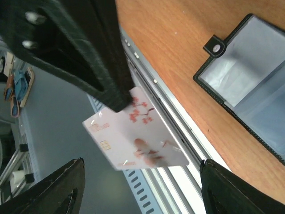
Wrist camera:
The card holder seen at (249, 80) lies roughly 0.177m from the fingertips.
